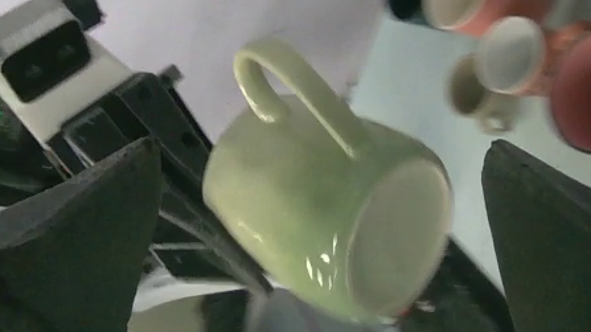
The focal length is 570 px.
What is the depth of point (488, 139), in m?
0.62
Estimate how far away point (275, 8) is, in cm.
85.2
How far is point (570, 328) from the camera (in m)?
0.10
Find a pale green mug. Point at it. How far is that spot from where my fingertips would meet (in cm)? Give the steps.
Where the fingertips would meet: pixel (321, 148), depth ≈ 14.9 cm
Pale green mug: pixel (324, 185), depth ≈ 22.8 cm
Forward = object depth - fingertip depth = 22.8 - 14.9 = 7.9 cm
Right of the fingertips ≈ 0.0 cm
Down from the fingertips ≈ 2.4 cm
Straight-line distance = sqrt(forward^2 + right^2 + down^2) = sqrt(7.9^2 + 0.0^2 + 2.4^2) = 8.3 cm
